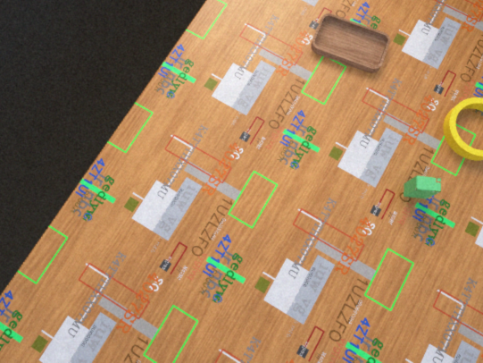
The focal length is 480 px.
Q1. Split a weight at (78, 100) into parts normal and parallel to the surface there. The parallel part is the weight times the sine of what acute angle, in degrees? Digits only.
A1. 90

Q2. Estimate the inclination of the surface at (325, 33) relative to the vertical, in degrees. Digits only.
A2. 89

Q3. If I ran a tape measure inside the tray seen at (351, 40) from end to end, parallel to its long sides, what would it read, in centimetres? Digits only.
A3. 11

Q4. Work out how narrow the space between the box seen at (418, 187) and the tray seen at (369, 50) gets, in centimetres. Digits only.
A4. 19

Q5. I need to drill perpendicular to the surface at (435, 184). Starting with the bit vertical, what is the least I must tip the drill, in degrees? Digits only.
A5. 0

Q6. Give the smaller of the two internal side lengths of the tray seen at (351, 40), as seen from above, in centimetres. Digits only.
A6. 6

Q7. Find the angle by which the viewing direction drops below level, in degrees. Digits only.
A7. 78

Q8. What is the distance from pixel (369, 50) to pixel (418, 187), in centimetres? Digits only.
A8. 25

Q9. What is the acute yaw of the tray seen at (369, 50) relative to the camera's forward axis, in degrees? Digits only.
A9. 68

